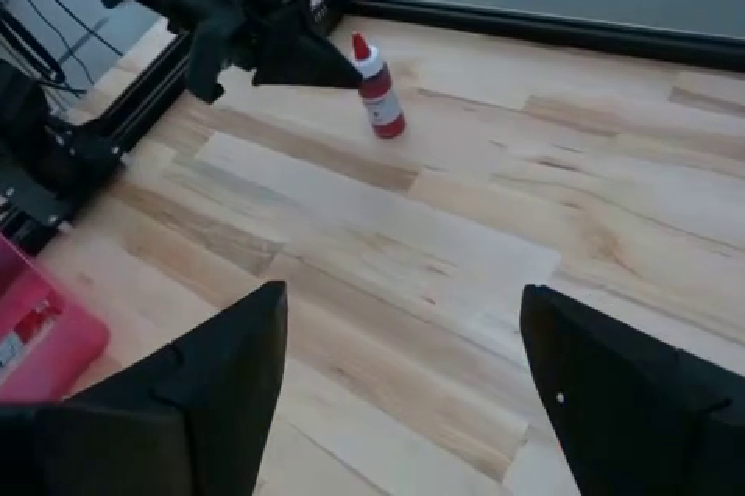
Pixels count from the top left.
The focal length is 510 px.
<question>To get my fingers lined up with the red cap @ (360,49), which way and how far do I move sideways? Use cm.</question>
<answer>1.0 centimeters to the left</answer>
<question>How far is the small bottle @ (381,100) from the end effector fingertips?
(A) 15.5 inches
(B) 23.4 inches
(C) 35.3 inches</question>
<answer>A</answer>
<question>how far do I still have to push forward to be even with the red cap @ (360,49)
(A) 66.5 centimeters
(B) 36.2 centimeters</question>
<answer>B</answer>
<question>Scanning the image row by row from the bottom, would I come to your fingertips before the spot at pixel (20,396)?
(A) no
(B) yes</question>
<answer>A</answer>
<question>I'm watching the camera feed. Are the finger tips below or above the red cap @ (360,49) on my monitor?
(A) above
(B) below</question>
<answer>B</answer>
